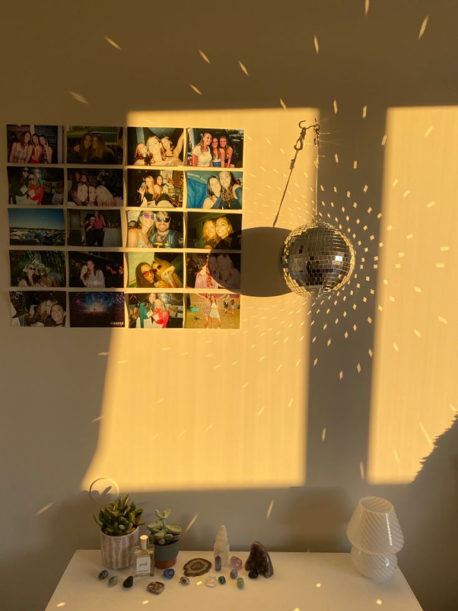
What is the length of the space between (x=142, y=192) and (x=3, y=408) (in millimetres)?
854

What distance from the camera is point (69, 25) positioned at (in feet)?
4.64

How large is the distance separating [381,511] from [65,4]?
1.85m

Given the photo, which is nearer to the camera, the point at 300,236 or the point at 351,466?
the point at 300,236

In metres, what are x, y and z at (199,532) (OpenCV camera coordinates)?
(-0.10, 0.78, 1.56)

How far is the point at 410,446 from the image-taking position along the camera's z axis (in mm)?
1543

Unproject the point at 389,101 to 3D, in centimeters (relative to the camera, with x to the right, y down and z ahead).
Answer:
(51, -65, 145)

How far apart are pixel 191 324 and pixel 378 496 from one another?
87 cm

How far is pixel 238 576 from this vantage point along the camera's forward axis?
1.37m

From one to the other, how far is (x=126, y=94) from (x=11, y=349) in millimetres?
906

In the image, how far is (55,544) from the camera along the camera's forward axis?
1.55 m

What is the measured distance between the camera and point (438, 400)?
5.04 ft

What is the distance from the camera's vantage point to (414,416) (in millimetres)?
1537

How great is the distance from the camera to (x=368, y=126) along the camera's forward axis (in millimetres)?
1464

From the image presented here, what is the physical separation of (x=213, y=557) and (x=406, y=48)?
175 centimetres

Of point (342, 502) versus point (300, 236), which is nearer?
point (300, 236)

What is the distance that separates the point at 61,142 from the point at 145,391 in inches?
33.4

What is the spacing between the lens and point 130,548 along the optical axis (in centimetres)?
141

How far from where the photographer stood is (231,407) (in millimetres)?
1531

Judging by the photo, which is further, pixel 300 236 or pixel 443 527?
pixel 443 527

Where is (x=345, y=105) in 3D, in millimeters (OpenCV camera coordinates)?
(376, -643, 1458)
